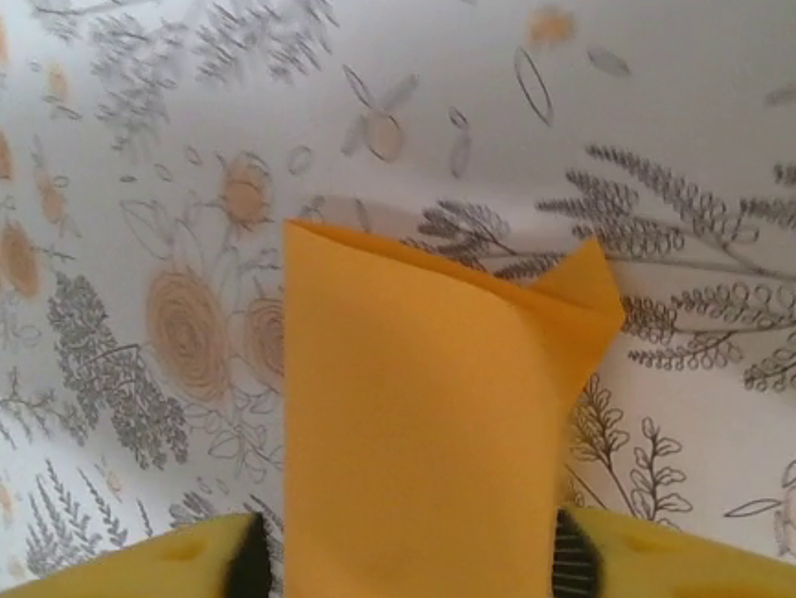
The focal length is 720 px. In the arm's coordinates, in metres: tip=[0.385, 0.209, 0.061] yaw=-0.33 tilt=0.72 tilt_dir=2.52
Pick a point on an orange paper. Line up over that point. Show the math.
Orange paper: at (432, 379)
Going straight down, the gripper lands at: (584, 412)
Error right in the picture ≈ -0.032 m
Error up in the picture ≈ 0.000 m
Picture right, in the arm's axes = (cos(yaw), sin(yaw)) = (cos(-0.33), sin(-0.33)) = (0.946, -0.324)
Picture up, in the arm's axes = (-sin(yaw), cos(yaw)) = (0.324, 0.946)
Move = error right × picture right + error up × picture up = -0.032 × (0.946, -0.324) + 0.000 × (0.324, 0.946) = (-0.030, 0.010) m
Goal = tip + move = (0.385, 0.209) + (-0.030, 0.010) = (0.355, 0.219) m
Distance to move = √((-0.030)² + 0.010²) = 0.032 m
Lined up before the move (within 0.02 m)? 0.032 ≥ 0.02, so no
